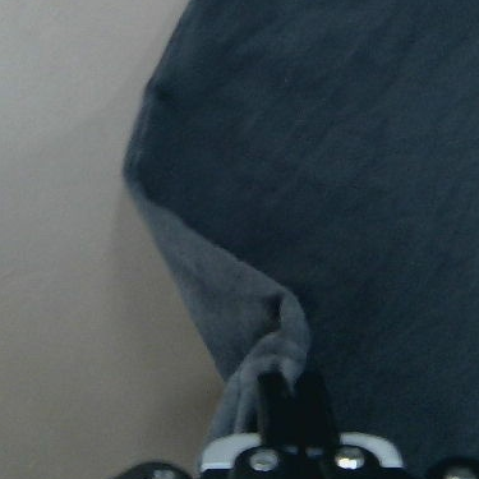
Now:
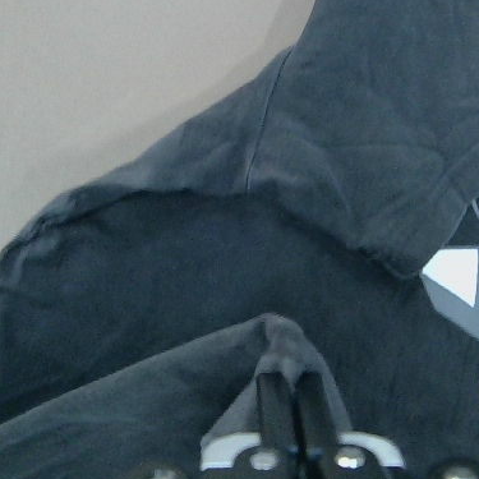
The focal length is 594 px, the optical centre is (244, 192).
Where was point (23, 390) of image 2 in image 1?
out of view
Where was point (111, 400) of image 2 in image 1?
out of view
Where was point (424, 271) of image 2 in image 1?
out of view
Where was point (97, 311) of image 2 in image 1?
out of view
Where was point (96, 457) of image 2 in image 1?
out of view
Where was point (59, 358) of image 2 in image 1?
out of view
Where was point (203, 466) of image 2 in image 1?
on the gripper
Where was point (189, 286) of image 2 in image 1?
out of view
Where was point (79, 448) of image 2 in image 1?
out of view
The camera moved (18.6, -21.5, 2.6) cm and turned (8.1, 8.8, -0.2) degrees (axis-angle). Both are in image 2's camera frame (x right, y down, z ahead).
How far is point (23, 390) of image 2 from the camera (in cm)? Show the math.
Same point in image 1: out of view, so can't triangulate
Depth by eye ≈ 22.3 cm
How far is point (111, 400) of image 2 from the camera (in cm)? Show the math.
Same point in image 1: out of view, so can't triangulate
Depth by eye ≈ 20.2 cm
